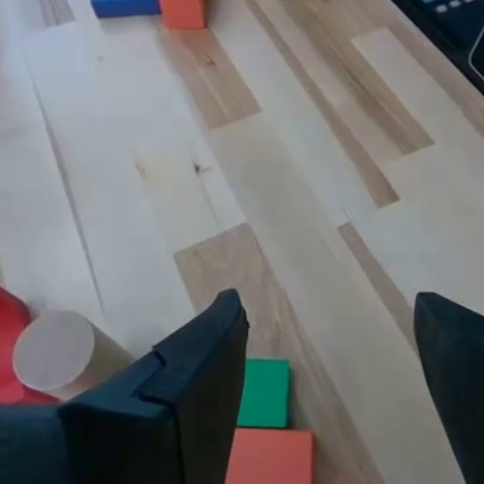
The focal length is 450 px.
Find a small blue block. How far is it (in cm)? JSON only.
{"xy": [134, 3], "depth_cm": 33.8}
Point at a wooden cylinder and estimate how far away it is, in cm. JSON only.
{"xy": [69, 357], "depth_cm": 16.5}
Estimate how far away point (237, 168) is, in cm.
28.0
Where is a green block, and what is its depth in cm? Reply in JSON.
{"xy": [267, 371], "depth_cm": 20.7}
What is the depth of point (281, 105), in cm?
30.5
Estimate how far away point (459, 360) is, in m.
0.084
